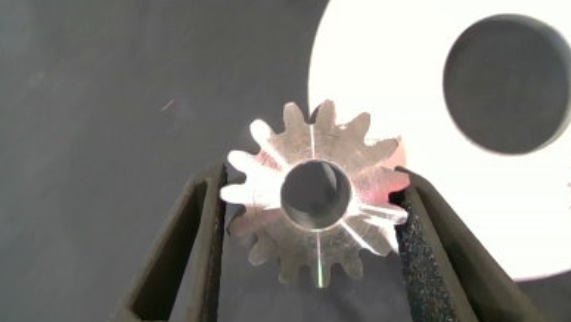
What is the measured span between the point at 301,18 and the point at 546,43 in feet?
0.29

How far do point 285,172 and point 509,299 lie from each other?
0.162ft

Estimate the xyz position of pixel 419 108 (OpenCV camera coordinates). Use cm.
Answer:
(4.8, -1.9, 17.5)

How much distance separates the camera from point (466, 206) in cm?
17.6

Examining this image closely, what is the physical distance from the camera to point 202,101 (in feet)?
0.59

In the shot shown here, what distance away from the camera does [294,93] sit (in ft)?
0.59

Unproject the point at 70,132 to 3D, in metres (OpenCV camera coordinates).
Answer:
(-0.082, -0.011, 0.181)

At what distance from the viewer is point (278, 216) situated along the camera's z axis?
0.341 feet

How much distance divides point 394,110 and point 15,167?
0.476ft

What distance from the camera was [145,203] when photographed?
0.18m

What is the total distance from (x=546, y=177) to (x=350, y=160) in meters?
0.11

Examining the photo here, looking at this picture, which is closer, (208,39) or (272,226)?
(272,226)

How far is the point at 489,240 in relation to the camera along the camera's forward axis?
176 mm

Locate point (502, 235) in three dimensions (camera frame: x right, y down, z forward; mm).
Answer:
(79, 27, 176)

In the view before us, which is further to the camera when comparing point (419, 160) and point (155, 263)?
point (419, 160)

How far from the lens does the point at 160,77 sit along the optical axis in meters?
0.18

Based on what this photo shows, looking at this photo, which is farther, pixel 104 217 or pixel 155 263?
pixel 104 217

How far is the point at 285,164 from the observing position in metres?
0.10

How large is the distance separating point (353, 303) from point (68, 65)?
141 mm

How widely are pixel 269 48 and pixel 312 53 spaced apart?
0.63 inches

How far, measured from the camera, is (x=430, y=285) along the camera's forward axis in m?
0.09
